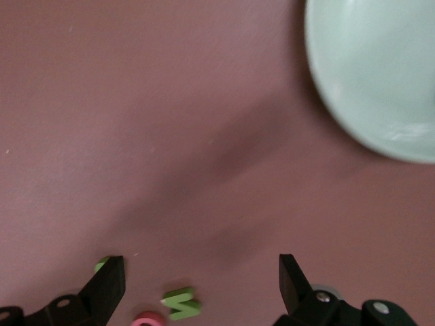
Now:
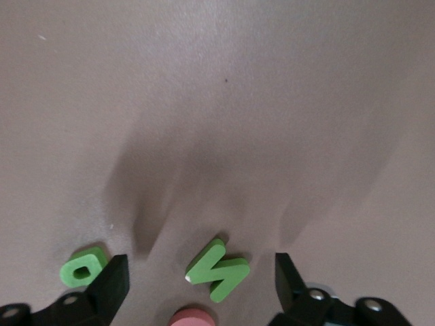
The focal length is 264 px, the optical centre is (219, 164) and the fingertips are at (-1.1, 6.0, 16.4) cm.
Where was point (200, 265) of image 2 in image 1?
[173, 298]
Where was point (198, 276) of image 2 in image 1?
[169, 302]
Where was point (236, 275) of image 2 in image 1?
[190, 312]
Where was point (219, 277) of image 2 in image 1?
[180, 309]
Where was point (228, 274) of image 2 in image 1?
[186, 310]
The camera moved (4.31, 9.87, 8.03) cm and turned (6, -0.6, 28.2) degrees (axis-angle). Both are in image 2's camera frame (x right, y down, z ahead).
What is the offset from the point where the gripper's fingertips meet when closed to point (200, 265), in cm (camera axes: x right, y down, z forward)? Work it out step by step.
In image 1: (173, 298)
Lens distortion: small
Corrected for the turn = (173, 298) rotated by (-6, 0.6, -28.2) degrees = (253, 340)
Parallax in y = 340 - 265 = 75 px
Pixels from centre = 340 - 164 = 176 px
Depth = (focal length * move down - pixels from centre * move ahead) / parallax = (264 * 9.87 - 176 * 8.03) / 75 = (2605.68 - 1413.28) / 75 = 1192.4 / 75 = 15.9 cm
Right of the camera = (x - centre x) * depth / focal length = (200 - 219) * 15.9 / 264 = -1.1 cm
Down from the camera = (y - centre y) * depth / focal length = (265 - 164) * 15.9 / 264 = 6.1 cm
Offset = (right, down, depth) - fingertips = (-1.1, 6.1, 15.9) - (-1.1, 6.0, 16.4) = (0.0, 0.1, -0.5) cm
Between the fingers? yes
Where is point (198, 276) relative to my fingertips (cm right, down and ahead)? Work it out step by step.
In image 1: (169, 302)
Lens distortion: small
Corrected for the turn = (169, 302) rotated by (-6, 0.6, -28.2) degrees = (251, 346)
Parallax in y = 346 - 276 = 70 px
Pixels from centre = 346 - 164 = 182 px
Depth = (focal length * move down - pixels from centre * move ahead) / parallax = (264 * 9.87 - 182 * 8.03) / 70 = (2605.68 - 1461.46) / 70 = 1144.22 / 70 = 16.3 cm
Right of the camera = (x - centre x) * depth / focal length = (198 - 219) * 16.3 / 264 = -1.3 cm
Down from the camera = (y - centre y) * depth / focal length = (276 - 164) * 16.3 / 264 = 6.9 cm
Offset = (right, down, depth) - fingertips = (-1.3, 6.9, 16.3) - (-1.1, 6.0, 16.4) = (-0.2, 0.9, -0.1) cm
Between the fingers? maybe
